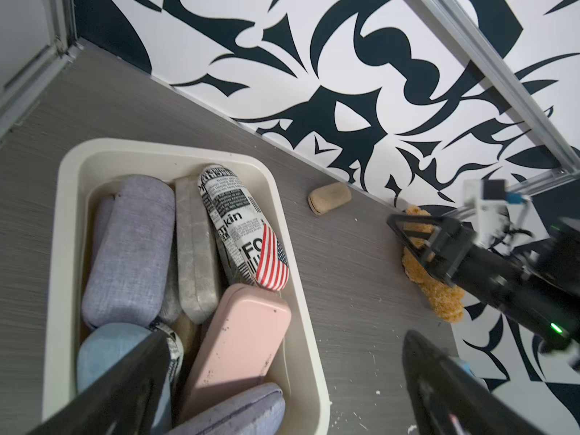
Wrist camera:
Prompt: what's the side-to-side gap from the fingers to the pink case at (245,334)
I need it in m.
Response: Left 0.032 m

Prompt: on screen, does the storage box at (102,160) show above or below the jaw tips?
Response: Above

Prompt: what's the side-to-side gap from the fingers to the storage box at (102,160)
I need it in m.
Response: Left 0.172 m

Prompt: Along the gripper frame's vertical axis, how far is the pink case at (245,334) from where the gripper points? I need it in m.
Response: Down 0.115 m

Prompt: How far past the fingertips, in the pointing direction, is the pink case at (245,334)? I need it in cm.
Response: 9.3 cm

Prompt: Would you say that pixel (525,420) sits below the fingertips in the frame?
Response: Yes

